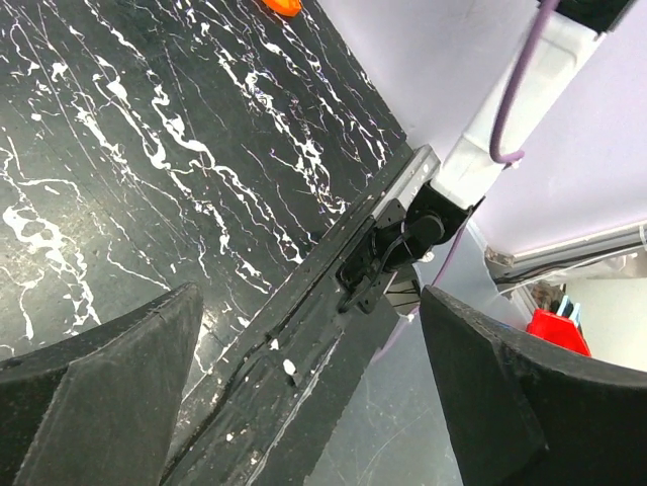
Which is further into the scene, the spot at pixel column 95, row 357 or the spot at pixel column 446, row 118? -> spot at pixel column 446, row 118
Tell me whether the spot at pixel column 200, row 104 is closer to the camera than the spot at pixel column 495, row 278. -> Yes.
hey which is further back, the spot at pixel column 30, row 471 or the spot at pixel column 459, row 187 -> spot at pixel column 459, row 187
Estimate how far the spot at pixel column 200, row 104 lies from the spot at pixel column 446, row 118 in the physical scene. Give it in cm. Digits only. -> 44.6
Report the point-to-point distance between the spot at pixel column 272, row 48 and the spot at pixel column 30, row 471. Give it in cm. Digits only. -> 56.9
